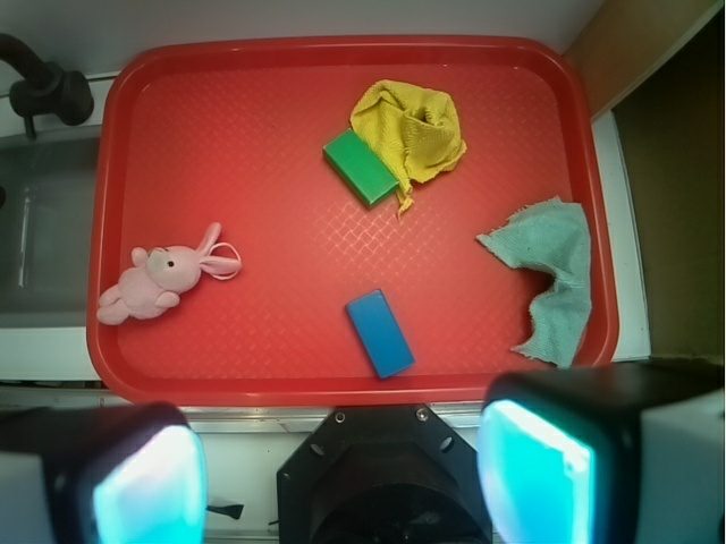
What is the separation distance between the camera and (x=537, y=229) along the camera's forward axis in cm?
27.4

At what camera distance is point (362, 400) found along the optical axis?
0.263 metres

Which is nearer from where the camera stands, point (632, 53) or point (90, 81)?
point (632, 53)

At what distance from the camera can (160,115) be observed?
0.991ft

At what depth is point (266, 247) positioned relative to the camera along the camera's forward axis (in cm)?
28.8

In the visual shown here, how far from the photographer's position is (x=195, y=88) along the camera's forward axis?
0.304 meters

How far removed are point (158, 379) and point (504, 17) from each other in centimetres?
38.9

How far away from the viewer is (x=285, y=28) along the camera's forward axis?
28.9 cm

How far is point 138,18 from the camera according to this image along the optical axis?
271 millimetres

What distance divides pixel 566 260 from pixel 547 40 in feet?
0.611

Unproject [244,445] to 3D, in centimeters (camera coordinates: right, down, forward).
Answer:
(-7.6, 12.7, 27.8)

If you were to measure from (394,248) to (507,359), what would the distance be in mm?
119

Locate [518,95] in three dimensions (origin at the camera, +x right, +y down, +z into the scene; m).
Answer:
(0.143, -0.149, 0.297)

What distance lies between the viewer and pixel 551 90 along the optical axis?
0.297 m

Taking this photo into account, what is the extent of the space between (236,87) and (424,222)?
19.0cm

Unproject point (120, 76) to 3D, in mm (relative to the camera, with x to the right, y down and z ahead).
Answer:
(-186, -167, 294)

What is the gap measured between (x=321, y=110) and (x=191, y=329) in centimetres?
20.1

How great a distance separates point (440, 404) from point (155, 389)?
20.9 cm

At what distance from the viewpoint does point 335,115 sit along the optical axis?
29.8 centimetres
